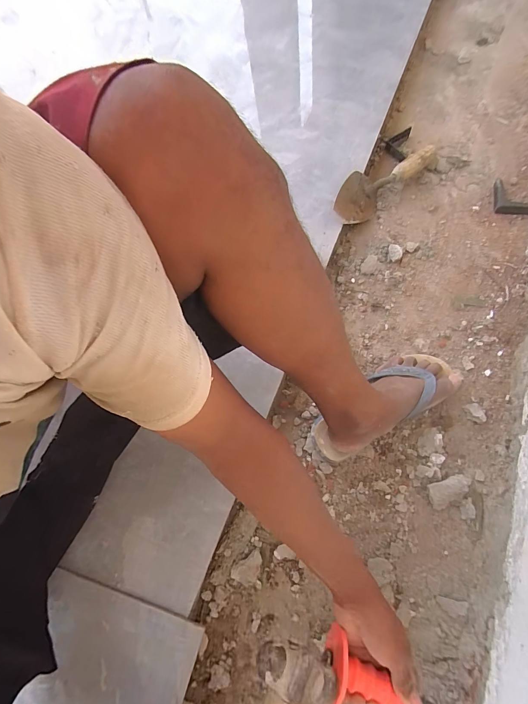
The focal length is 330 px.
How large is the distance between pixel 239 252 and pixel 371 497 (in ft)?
1.46

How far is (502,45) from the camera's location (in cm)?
75.8

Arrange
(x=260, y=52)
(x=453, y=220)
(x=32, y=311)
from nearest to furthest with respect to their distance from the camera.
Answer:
(x=32, y=311) → (x=453, y=220) → (x=260, y=52)

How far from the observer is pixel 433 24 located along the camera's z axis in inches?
30.97

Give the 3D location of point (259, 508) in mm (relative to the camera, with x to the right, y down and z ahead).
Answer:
(-3, 175, 369)

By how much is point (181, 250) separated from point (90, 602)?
0.51 meters

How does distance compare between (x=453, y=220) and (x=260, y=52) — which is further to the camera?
(x=260, y=52)

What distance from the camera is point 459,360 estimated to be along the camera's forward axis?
0.56 meters

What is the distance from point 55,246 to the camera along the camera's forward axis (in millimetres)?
152

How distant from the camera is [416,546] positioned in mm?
477

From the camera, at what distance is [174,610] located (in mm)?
460

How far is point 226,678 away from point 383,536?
290mm

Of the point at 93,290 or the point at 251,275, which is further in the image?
the point at 251,275

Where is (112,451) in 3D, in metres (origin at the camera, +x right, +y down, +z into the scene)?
(-0.198, 0.132, 0.450)

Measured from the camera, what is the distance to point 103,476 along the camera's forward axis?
45.1 cm

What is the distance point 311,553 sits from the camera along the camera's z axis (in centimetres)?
37.1

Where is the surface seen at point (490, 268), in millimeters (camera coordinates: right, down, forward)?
(428, -158, 598)

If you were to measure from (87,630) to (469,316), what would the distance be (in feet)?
2.49

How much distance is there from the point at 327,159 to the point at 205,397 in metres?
0.62

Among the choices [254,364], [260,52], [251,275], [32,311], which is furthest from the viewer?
[260,52]

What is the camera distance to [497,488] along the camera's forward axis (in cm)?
47.2

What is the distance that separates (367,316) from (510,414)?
0.913ft

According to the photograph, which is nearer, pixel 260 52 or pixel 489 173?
pixel 489 173
